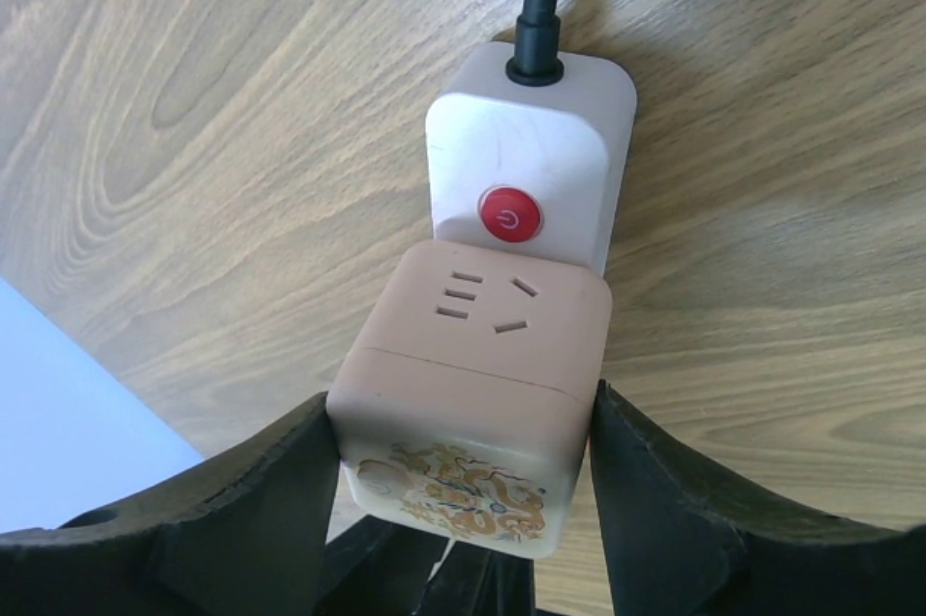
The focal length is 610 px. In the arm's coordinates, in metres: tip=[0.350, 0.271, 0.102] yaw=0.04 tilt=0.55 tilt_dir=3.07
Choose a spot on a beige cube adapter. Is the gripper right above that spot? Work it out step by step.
Beige cube adapter: at (459, 404)
Spot straight below the gripper: (466, 404)
Offset right in the picture ≈ 0.007 m
Offset up in the picture ≈ 0.018 m
Picture right, in the arm's axes = (cos(yaw), sin(yaw)) = (cos(0.04), sin(0.04)) = (0.999, 0.040)
Picture up, in the arm's axes = (-sin(yaw), cos(yaw)) = (-0.040, 0.999)
Move = offset right · picture right + offset up · picture up = 0.007 · (0.999, 0.040) + 0.018 · (-0.040, 0.999) = (0.006, 0.018) m
Target = tip + move = (0.350, 0.271) + (0.006, 0.018) = (0.356, 0.289) m
Distance to move = √(0.006² + 0.018²) = 0.019 m
Lined up (within 0.02 m)? 0.019 < 0.02, so yes
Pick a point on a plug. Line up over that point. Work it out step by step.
Plug: at (527, 160)
Spot straight below the gripper: (466, 404)
Offset right in the picture ≈ -0.007 m, ignoring height (the point only appears right of the landing spot because of the viewpoint)
Offset up in the picture ≈ 0.044 m
Picture right, in the arm's axes = (cos(yaw), sin(yaw)) = (cos(0.04), sin(0.04)) = (0.999, 0.040)
Picture up, in the arm's axes = (-sin(yaw), cos(yaw)) = (-0.040, 0.999)
Move = offset right · picture right + offset up · picture up = -0.007 · (0.999, 0.040) + 0.044 · (-0.040, 0.999) = (-0.009, 0.044) m
Target = tip + move = (0.350, 0.271) + (-0.009, 0.044) = (0.341, 0.315) m
Distance to move = √((-0.009)² + 0.044²) = 0.045 m
Lined up before the move (within 0.02 m)? 0.045 ≥ 0.02, so no
